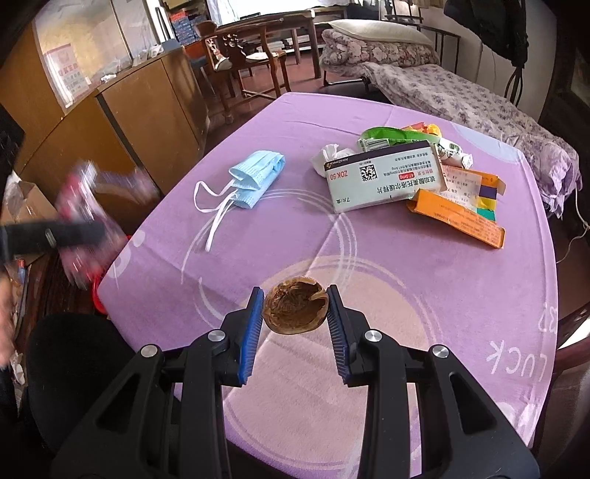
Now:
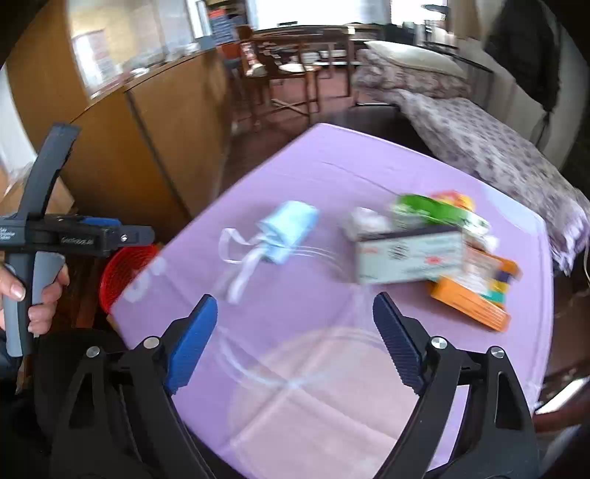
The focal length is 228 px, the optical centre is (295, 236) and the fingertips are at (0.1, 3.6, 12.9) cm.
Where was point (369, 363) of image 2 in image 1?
[357, 289]
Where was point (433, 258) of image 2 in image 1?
[407, 174]
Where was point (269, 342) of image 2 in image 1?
[247, 283]
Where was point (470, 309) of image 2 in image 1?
[459, 222]
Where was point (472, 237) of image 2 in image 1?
[445, 154]
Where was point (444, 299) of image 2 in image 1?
[427, 212]
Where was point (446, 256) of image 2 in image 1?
[420, 170]
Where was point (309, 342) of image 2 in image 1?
[290, 276]
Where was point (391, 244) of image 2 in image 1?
[360, 165]
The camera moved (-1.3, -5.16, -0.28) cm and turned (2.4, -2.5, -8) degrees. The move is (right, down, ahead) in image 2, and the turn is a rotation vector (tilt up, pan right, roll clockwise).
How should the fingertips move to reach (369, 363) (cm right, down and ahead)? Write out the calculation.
In image 1: (357, 289)
Lens distortion: too large to triangulate
Estimated depth: about 16.0 cm
Right of the camera: about 6.1 cm
Down from the camera: about 10.6 cm
Offset = (right, down, depth) - fingertips = (6.1, 10.6, 16.0) - (0.1, 3.6, 12.9) = (6.0, 7.0, 3.1) cm
Between the fingers? no
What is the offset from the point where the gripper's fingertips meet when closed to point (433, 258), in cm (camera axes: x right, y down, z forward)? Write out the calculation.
In image 1: (407, 174)
Lens distortion: too large to triangulate
Estimated depth: about 17.2 cm
Right of the camera: about 12.1 cm
Down from the camera: about 2.0 cm
Offset = (right, down, depth) - fingertips = (12.1, 2.0, 17.2) - (0.1, 3.6, 12.9) = (12.0, -1.6, 4.3) cm
Between the fingers? no
